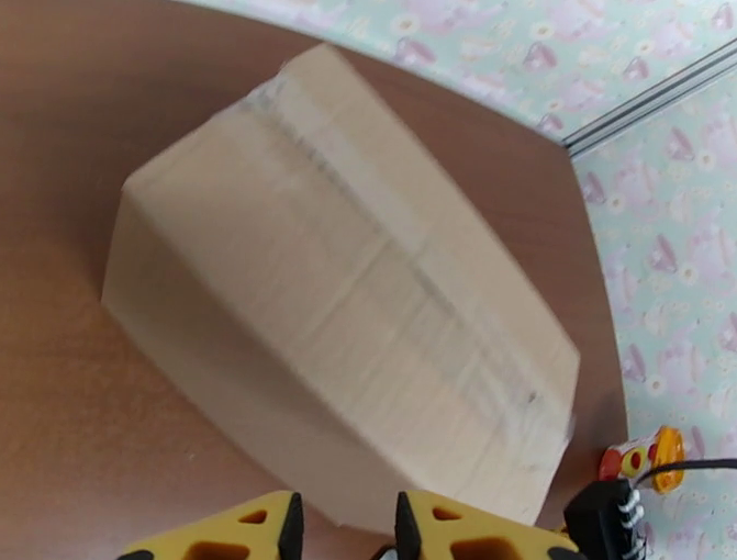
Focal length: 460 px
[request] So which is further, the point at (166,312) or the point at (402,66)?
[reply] point at (402,66)
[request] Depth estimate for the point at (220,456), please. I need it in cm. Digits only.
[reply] 28.0
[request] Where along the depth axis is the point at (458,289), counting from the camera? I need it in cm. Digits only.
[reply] 20.9
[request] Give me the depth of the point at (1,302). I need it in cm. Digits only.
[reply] 22.0
